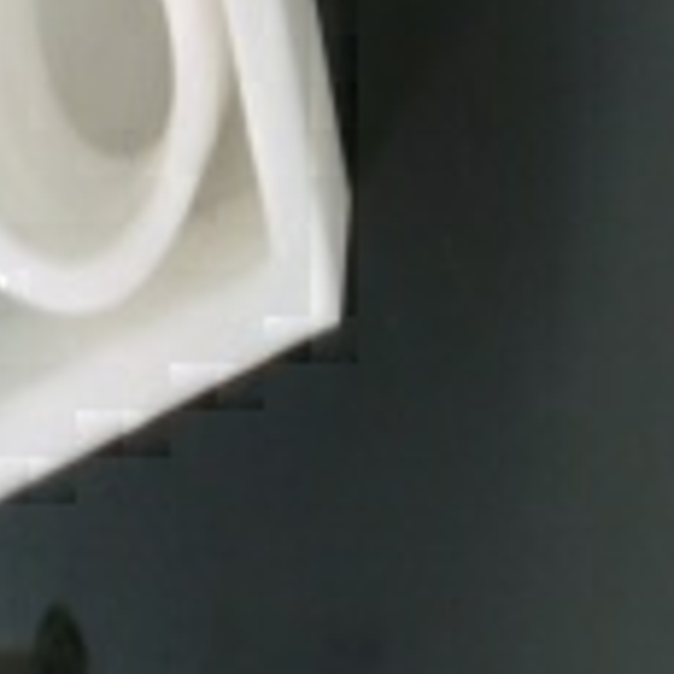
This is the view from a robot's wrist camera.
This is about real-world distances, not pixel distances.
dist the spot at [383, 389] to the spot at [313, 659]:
2.9 cm
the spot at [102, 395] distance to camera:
11.9 cm
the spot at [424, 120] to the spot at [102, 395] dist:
5.2 cm
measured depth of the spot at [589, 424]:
14.9 cm
